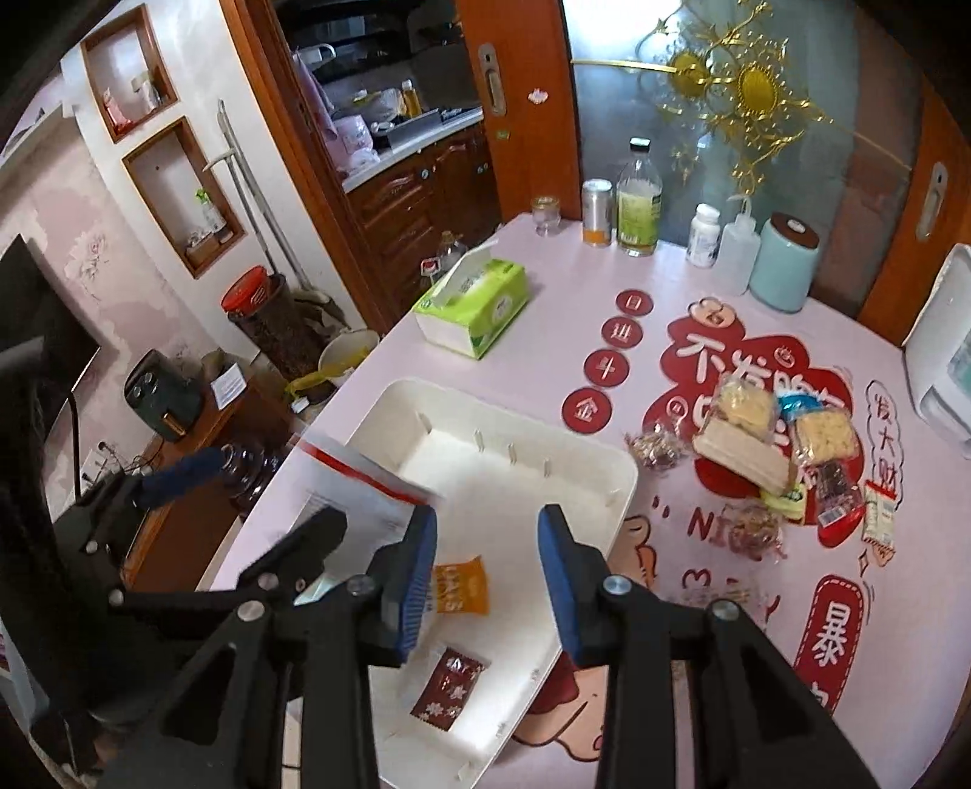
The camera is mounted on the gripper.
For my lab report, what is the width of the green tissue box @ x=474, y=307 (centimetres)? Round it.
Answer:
My estimate is 15 centimetres.
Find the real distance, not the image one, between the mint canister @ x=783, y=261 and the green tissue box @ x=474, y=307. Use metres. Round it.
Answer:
About 0.46 metres.
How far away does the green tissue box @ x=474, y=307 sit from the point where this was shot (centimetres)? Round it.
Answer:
The depth is 43 centimetres.
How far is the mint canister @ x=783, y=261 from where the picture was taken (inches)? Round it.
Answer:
Close to 15 inches.
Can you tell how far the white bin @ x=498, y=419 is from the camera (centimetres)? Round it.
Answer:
Its depth is about 33 centimetres.
